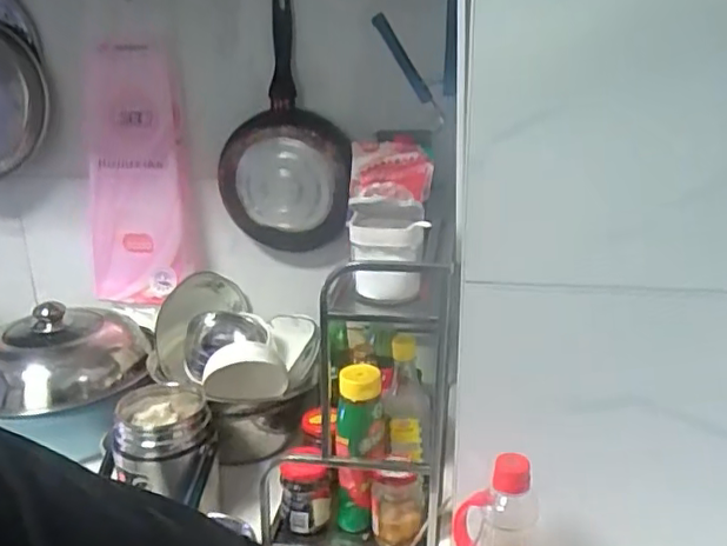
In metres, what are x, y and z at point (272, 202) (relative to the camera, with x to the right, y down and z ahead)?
(-0.165, -0.127, 1.229)

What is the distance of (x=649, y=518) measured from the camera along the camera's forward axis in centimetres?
74.5

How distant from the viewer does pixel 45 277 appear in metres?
1.402

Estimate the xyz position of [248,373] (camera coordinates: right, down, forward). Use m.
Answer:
(-0.171, 0.150, 1.012)

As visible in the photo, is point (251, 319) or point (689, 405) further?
point (251, 319)

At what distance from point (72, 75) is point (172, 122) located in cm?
23.0

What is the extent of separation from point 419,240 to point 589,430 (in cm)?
28.5

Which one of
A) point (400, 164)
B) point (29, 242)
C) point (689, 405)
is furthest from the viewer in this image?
point (29, 242)

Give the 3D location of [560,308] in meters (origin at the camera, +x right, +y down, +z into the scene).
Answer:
(0.200, 0.036, 0.686)

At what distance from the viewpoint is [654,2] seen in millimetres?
570

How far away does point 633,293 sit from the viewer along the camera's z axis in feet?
2.172

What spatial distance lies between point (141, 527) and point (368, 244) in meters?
0.548

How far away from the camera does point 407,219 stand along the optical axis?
824 mm

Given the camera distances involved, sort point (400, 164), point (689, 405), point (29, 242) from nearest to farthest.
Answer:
point (689, 405)
point (400, 164)
point (29, 242)

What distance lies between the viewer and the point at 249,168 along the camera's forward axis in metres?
1.258

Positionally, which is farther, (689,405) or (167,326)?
(167,326)

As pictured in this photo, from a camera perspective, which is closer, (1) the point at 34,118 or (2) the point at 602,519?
(2) the point at 602,519

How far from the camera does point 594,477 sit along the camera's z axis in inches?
29.45

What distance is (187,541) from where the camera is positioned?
312mm

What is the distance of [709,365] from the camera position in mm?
672

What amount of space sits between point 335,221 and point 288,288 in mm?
209

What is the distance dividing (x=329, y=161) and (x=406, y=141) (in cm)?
15.7

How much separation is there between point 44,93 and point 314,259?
639 millimetres
